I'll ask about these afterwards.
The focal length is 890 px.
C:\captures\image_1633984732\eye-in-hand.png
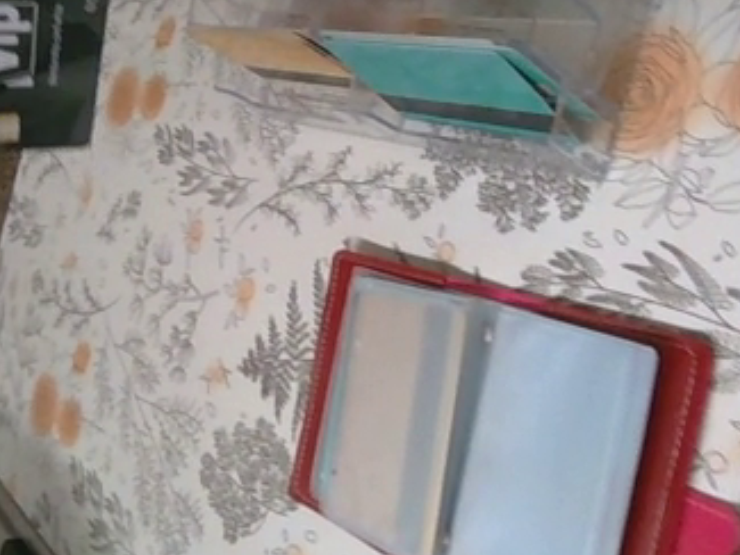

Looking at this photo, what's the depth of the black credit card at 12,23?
about 0.237 meters

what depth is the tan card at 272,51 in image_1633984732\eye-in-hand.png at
about 0.364 meters

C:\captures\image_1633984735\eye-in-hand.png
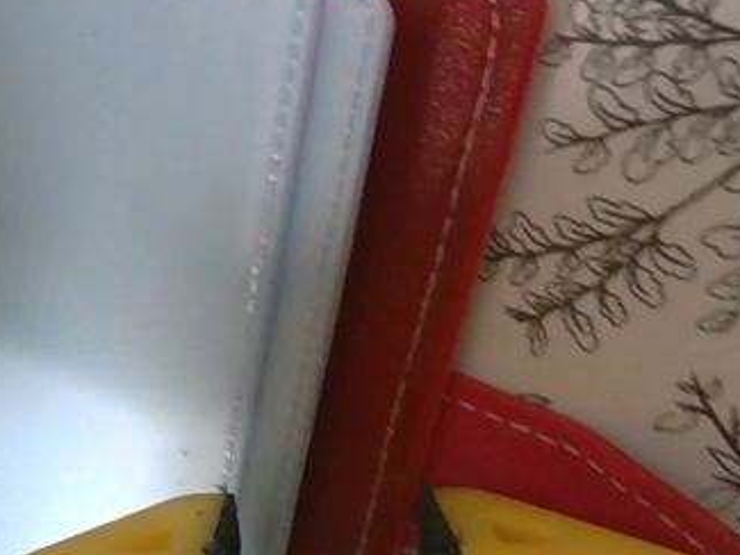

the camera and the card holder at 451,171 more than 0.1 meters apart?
no

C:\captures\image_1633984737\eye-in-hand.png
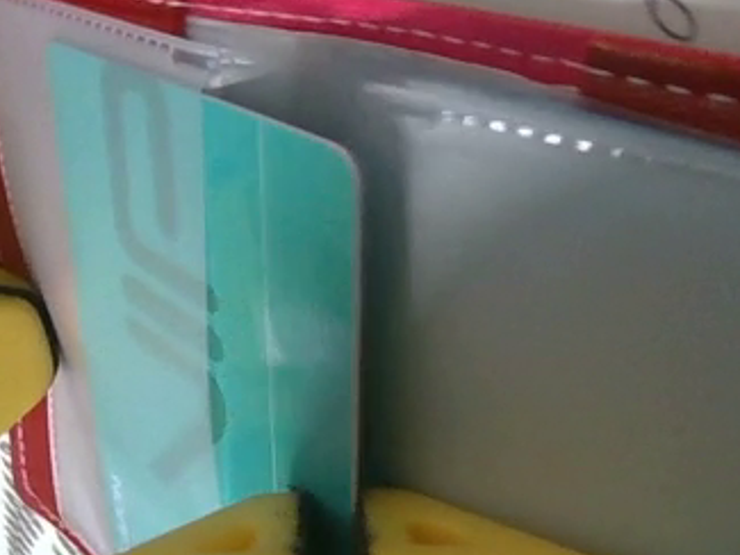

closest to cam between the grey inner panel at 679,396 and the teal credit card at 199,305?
the grey inner panel

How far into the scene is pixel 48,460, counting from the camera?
about 0.157 meters

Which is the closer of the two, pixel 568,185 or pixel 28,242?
pixel 568,185

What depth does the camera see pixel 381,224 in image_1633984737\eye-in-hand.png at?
about 0.078 meters

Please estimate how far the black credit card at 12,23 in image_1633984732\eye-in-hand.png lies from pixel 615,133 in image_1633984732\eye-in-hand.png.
about 0.187 meters

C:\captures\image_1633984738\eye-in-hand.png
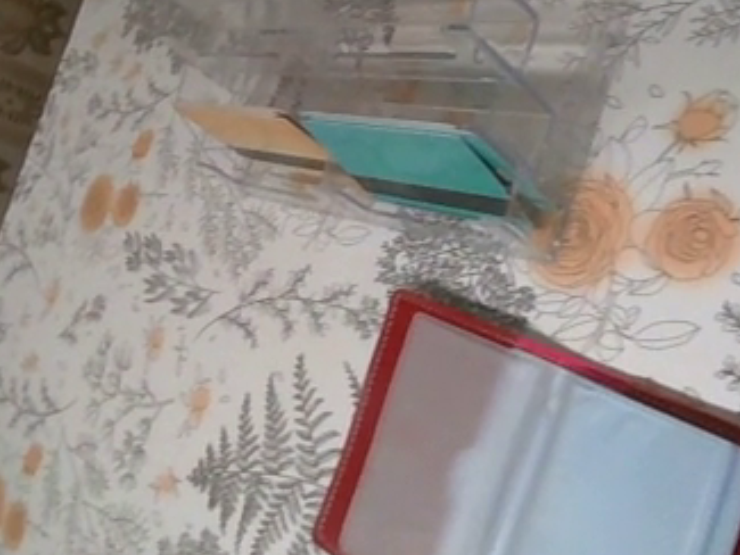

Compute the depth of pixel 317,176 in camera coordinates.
about 0.411 meters

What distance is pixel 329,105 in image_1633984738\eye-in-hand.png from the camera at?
about 0.419 meters

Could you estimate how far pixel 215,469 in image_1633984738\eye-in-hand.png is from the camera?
about 0.413 meters

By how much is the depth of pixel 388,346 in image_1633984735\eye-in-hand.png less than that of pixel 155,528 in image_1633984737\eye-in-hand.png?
0.033 meters

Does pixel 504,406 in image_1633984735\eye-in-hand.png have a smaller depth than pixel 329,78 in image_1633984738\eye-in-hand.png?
yes

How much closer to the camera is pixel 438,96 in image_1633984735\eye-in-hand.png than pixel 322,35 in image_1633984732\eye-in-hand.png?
0.233 meters

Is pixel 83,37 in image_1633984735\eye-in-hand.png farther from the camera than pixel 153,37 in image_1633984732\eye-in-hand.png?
no

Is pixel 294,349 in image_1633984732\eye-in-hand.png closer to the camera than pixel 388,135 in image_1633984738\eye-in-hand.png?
no

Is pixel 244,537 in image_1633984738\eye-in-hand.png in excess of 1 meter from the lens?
no

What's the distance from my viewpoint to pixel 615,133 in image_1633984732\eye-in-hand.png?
about 0.288 meters

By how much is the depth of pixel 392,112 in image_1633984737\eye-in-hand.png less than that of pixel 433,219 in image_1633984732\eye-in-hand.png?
0.267 meters

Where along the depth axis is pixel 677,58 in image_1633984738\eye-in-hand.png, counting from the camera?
about 0.296 meters

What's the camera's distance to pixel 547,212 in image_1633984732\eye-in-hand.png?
about 0.304 meters

